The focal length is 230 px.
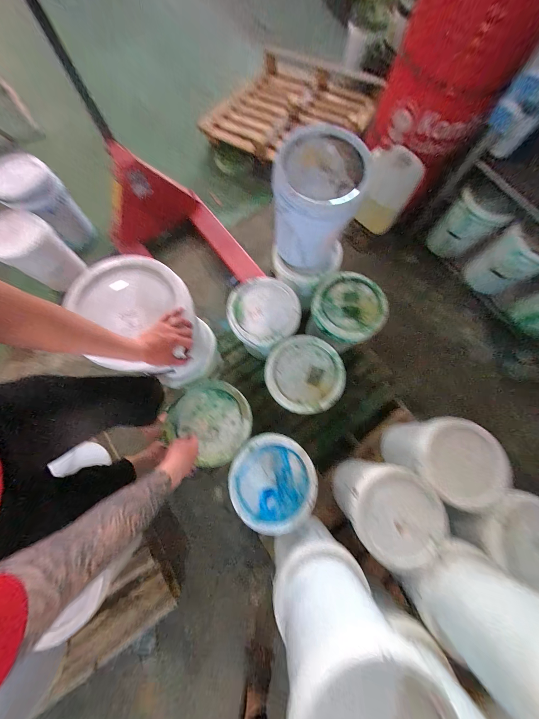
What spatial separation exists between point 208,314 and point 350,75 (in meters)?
1.944

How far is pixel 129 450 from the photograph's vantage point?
117.2 centimetres

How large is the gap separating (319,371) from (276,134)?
6.241 feet

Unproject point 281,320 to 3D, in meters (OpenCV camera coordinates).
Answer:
(0.053, -0.166, 0.975)

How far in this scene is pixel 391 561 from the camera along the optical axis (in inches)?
29.13

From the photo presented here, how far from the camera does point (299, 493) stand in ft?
2.631

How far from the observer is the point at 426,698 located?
1.363 feet

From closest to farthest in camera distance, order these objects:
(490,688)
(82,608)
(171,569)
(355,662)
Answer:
(355,662) → (490,688) → (82,608) → (171,569)

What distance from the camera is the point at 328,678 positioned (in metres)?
0.462

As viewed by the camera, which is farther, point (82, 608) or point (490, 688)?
point (82, 608)

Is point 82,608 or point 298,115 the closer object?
point 82,608

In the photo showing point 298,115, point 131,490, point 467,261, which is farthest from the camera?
point 298,115

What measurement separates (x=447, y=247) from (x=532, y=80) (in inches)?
28.14

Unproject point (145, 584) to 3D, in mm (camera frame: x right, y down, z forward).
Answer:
(-558, 1015, 1025)

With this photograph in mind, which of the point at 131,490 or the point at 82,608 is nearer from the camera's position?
the point at 131,490

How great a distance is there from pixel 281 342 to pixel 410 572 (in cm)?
88.1

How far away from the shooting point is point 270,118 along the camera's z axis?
1775 mm

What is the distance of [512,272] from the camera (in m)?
1.325

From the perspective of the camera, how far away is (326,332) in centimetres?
99.2

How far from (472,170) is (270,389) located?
1546mm

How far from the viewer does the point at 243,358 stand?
1.316 meters

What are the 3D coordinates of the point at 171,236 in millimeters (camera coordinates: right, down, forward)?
(-703, -883, 1635)

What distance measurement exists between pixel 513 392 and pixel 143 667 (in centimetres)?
252.4
